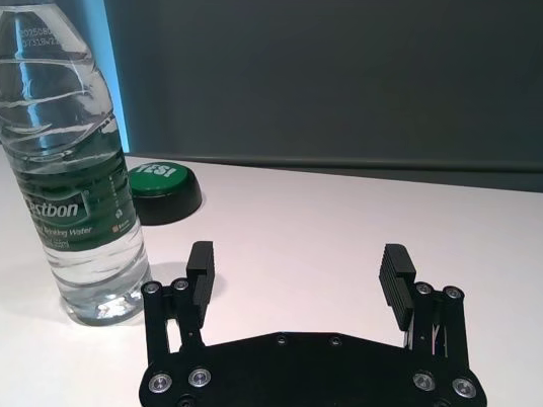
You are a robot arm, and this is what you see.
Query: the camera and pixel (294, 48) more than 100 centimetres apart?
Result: Nope
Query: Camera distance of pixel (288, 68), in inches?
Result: Close to 30.1 inches.
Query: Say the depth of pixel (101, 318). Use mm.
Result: Its depth is about 270 millimetres.
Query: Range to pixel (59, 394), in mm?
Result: The depth is 230 millimetres.
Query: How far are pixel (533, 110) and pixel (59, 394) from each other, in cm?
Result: ~86.6 centimetres
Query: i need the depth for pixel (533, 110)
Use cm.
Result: About 75.7 centimetres.
